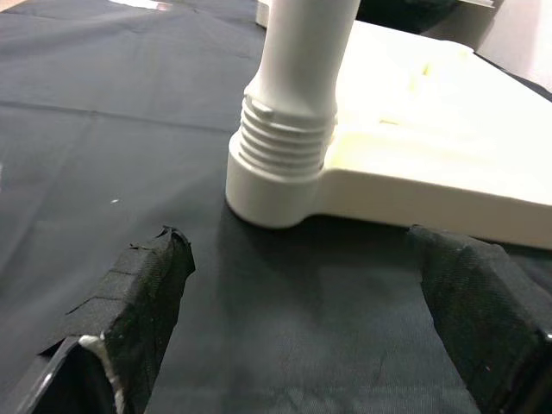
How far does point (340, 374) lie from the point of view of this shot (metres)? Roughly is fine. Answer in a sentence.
The distance between the lens and point (340, 374) is 0.13 m.
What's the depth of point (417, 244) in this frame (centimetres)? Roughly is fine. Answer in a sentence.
The distance between the lens and point (417, 244) is 10 cm.
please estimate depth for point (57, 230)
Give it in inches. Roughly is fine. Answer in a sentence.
The camera is separated from point (57, 230) by 6 in.
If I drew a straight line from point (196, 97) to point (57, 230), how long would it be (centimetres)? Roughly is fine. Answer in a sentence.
Measured in 3D, the distance from point (196, 97) to point (57, 230) is 17 cm.
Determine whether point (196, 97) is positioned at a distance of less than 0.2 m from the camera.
no
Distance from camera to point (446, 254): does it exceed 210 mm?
no
